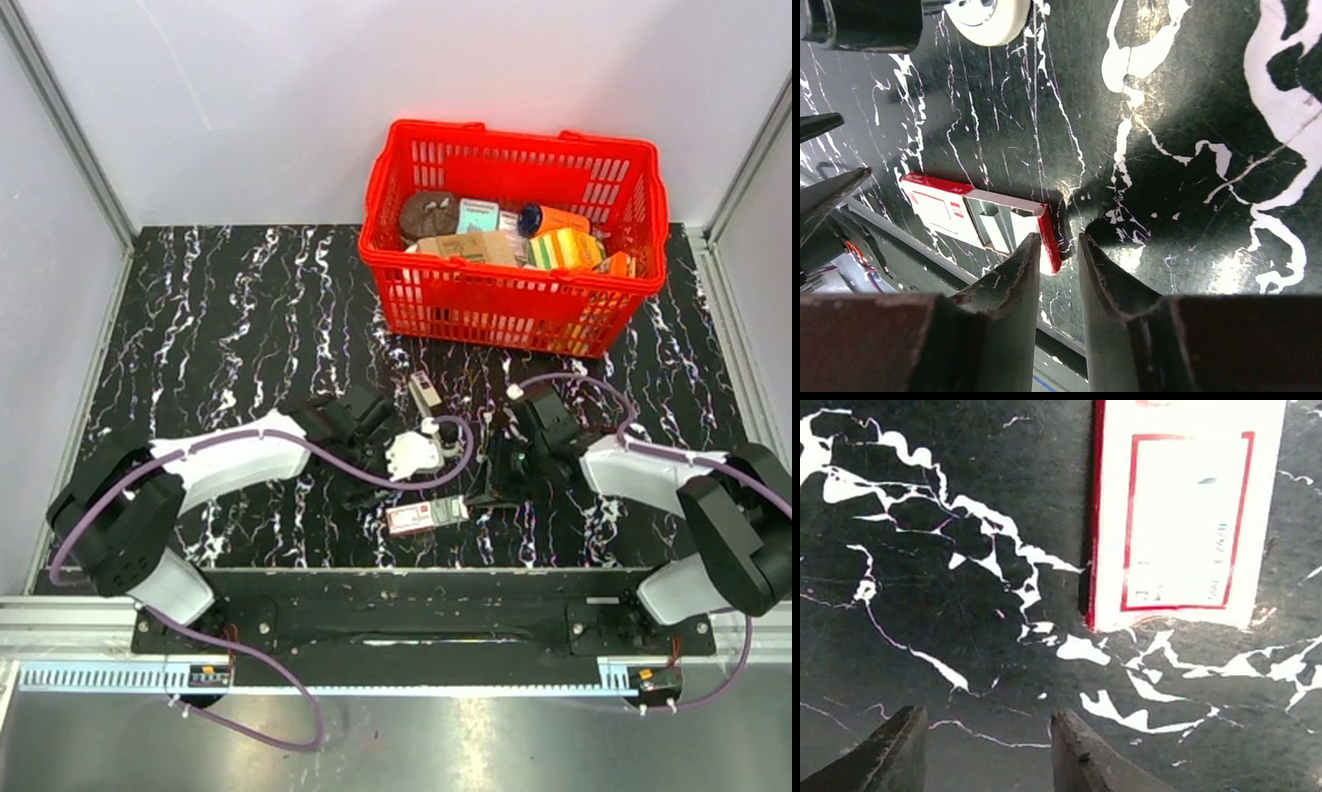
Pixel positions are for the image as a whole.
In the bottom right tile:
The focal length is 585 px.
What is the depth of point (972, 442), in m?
0.14
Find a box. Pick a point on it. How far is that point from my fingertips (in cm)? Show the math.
Where the fingertips would meet: pixel (987, 720), depth ~ 14.9 cm
Box: pixel (1188, 475), depth ~ 13.0 cm
Ahead = object depth - fingertip depth = 13.0 - 14.9 = -1.9 cm
Right of the fingertips ~ 4.5 cm
Down from the fingertips ~ -5.7 cm
Straight-line distance = sqrt(ahead**2 + right**2 + down**2) = sqrt((-1.9)**2 + 4.5**2 + (-5.7)**2) = 7.5 cm
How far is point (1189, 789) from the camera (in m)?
0.18
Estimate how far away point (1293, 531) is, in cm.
14.6
